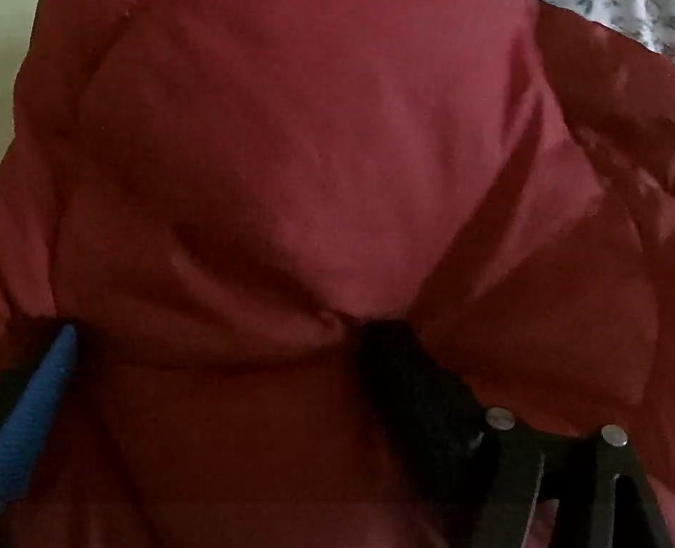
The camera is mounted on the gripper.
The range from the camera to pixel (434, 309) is 11.6cm.
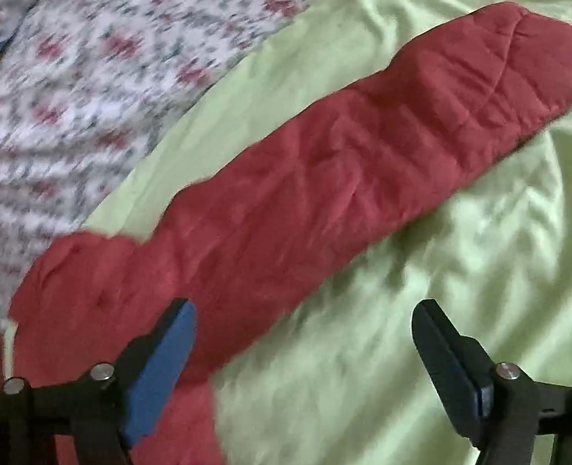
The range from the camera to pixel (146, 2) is 34.8cm.
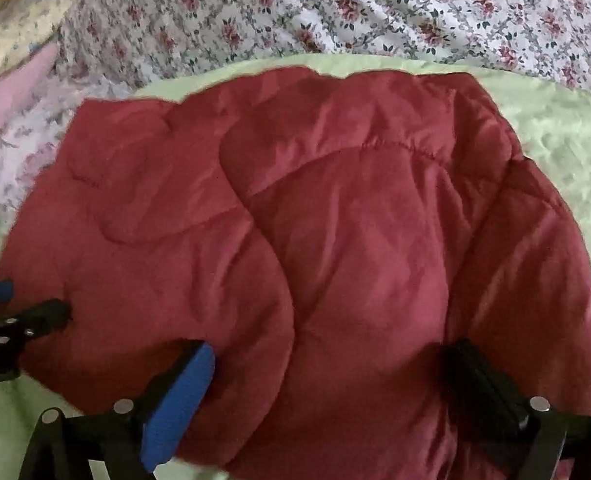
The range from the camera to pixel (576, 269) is 8.4cm.
